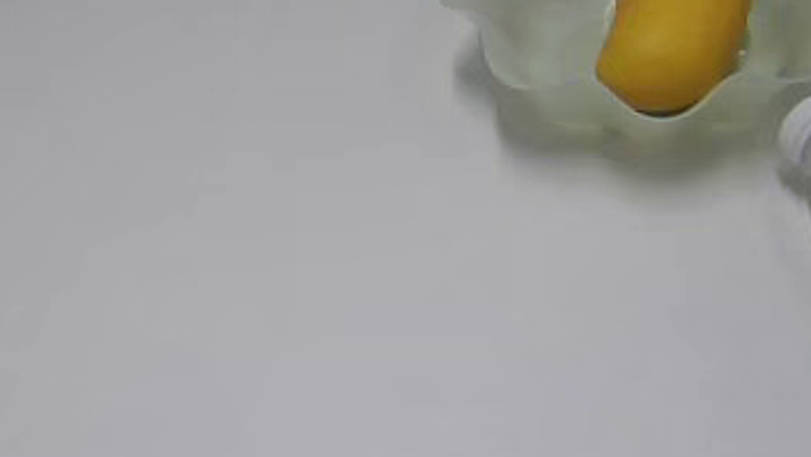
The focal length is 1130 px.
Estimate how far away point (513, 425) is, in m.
0.44
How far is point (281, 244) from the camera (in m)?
0.52
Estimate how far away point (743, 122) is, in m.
0.56
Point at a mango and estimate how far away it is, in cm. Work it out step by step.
Position in the image: (683, 8)
Edge pixels: (617, 6), (738, 44)
Span in pixels = sqrt((738 - 617)^2 + (44 - 6)^2) = 127 px
Physical span: about 6.2 cm
Distance = focal length * physical span / span in pixels = 1130 * 6.2 / 127 = 55.2 cm
